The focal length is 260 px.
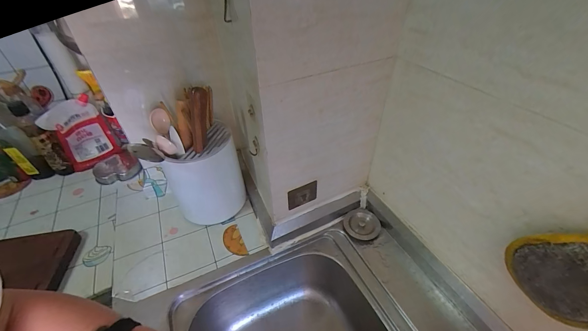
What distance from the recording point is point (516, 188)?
1.121 ft

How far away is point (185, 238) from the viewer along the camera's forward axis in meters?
0.602

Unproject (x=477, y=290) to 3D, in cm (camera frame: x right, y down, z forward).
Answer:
(31.7, 21.5, 45.0)

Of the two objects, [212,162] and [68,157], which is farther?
[68,157]

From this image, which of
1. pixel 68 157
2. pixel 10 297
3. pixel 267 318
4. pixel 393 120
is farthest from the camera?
pixel 68 157

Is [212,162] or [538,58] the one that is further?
[212,162]

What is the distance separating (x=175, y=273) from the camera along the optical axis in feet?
1.784

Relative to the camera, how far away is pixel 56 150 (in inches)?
28.15

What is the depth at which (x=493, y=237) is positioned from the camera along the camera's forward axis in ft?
1.314

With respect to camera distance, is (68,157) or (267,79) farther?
(68,157)

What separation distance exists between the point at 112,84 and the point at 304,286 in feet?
2.061

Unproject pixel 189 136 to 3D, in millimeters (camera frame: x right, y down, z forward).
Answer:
(-214, -60, 536)

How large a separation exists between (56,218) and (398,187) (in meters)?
0.816

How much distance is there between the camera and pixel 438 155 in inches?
16.95

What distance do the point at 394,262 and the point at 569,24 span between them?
0.465m

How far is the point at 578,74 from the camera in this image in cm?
26.4

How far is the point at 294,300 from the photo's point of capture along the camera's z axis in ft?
2.198

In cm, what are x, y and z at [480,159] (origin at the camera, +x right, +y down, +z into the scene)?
(26.4, -0.8, 36.9)

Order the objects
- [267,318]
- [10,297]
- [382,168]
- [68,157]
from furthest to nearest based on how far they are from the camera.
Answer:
[68,157]
[267,318]
[382,168]
[10,297]

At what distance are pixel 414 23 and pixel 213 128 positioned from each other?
43.1 cm

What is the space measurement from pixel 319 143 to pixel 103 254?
53.0 cm

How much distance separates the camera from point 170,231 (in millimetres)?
610

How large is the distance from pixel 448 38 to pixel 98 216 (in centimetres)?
81.8
